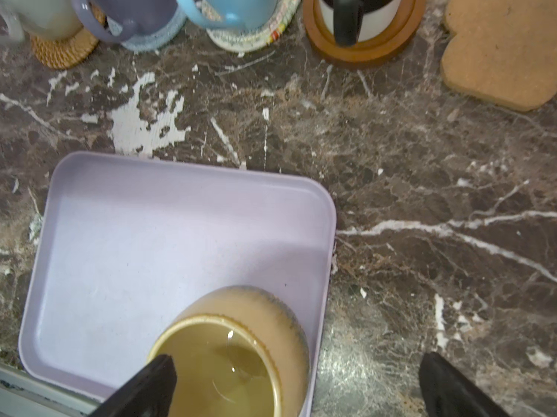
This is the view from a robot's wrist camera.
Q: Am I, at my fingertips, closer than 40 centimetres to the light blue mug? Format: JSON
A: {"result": true}
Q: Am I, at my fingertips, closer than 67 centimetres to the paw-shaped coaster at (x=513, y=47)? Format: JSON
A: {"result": true}
